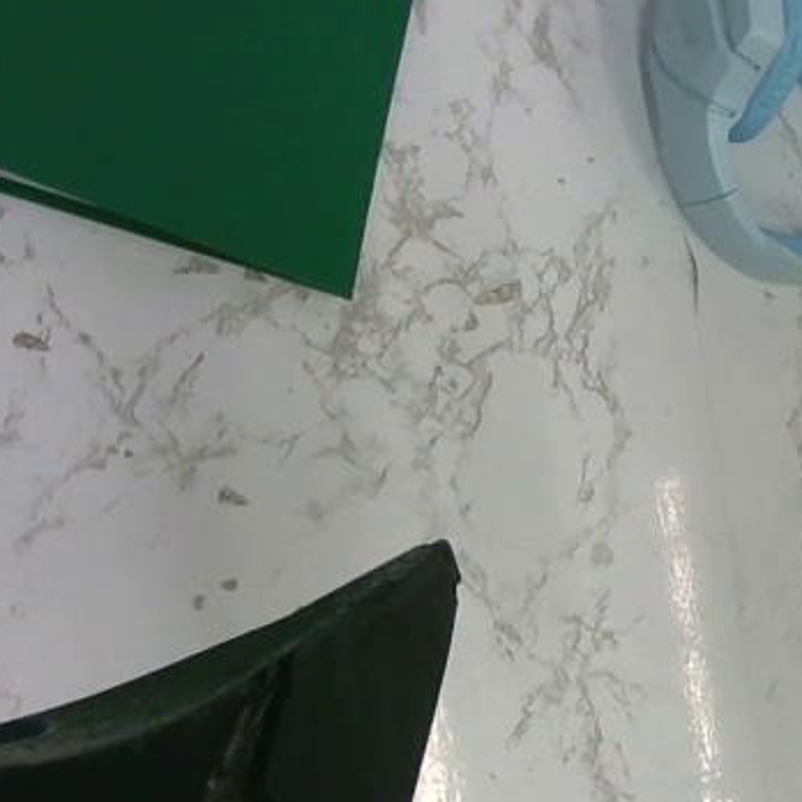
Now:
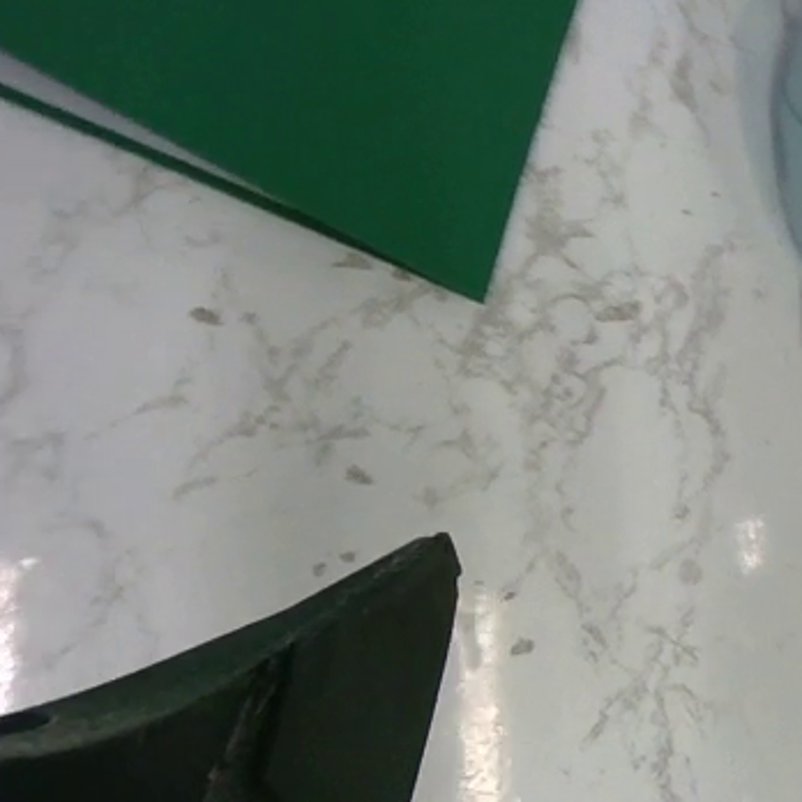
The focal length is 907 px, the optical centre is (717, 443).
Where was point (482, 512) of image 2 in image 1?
[374, 520]
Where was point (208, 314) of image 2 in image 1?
[33, 339]
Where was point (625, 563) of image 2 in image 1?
[532, 554]
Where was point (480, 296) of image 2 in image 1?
[346, 291]
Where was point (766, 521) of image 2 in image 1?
[674, 494]
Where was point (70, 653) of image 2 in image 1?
out of view
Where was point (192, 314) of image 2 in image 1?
[14, 341]
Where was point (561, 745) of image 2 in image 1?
[484, 749]
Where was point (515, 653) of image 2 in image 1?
hidden
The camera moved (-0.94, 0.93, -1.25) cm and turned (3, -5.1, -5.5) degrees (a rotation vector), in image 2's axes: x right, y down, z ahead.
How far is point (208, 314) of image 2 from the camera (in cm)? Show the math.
Match in image 1: (33, 339)
Lens distortion: too large to triangulate
Estimated depth ≈ 35.3 cm
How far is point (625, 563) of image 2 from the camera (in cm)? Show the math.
Match in image 1: (532, 554)
Lens distortion: small
With the camera's turn undone = (532, 554) rotated by (-3, 5.1, 5.5) degrees = (602, 586)
Parallax in x = 602 - 625 = -23 px
Pixels from centre = 602 - 717 = -115 px
Depth = (focal length × move right - pixels from centre × move ahead) / parallax = (907 × (-0.94) - (-115) × (-1.25)) / (-23) = (-852.58 - 143.75) / (-23) = -996.33 / (-23) = 43.3 cm
